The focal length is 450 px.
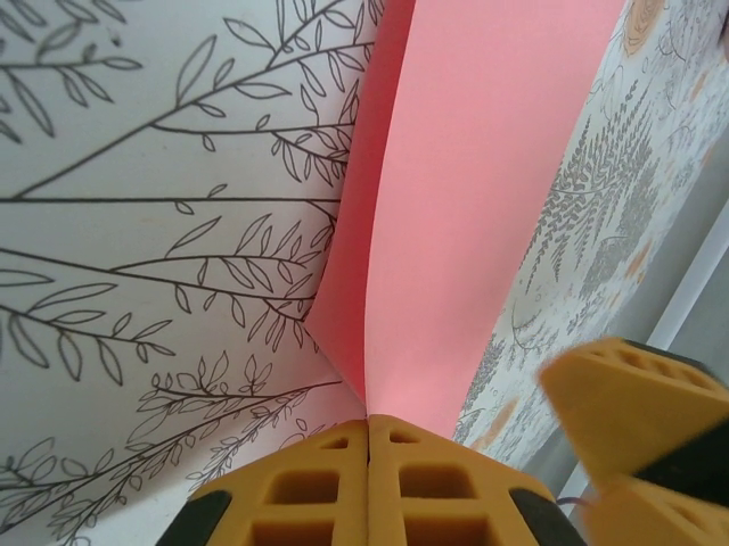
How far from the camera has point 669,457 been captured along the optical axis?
0.157 meters

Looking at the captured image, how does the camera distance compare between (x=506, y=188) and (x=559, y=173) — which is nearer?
(x=506, y=188)

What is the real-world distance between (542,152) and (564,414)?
91mm

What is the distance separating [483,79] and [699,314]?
0.661m

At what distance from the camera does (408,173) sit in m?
0.092

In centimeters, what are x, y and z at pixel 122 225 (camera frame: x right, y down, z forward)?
(-3.0, -0.6, 5.6)

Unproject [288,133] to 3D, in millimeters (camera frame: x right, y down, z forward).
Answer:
(-11, -21, 69)

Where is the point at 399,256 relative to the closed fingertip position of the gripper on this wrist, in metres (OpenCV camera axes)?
(0.007, -0.039, 0.009)

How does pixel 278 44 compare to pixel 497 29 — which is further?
pixel 497 29

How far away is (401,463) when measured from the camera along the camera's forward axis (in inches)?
2.80

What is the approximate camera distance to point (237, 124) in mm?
62

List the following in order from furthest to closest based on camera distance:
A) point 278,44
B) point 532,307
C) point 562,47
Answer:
point 532,307 > point 562,47 > point 278,44

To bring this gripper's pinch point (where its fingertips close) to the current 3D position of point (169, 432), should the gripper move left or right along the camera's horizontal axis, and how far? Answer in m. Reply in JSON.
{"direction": "left", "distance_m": 0.035}

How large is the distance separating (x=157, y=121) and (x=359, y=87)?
3.5cm

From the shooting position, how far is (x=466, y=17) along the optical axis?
3.37 inches

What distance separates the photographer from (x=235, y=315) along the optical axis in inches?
3.05

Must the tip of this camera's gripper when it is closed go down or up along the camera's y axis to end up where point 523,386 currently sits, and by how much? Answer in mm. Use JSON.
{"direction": "down", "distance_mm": 40}

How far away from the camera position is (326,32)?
0.066 m

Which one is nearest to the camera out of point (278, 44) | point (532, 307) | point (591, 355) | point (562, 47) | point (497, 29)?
point (278, 44)

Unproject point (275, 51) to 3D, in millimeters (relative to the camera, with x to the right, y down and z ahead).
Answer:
(-12, -30, 61)

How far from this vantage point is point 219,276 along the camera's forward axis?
0.071 m

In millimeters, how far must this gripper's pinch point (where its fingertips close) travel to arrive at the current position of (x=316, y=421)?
25

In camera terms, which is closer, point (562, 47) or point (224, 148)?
point (224, 148)

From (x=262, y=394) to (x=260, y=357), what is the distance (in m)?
0.010

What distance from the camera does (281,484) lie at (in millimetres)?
71

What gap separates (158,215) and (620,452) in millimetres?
172

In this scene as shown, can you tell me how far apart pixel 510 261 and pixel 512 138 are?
0.056 m
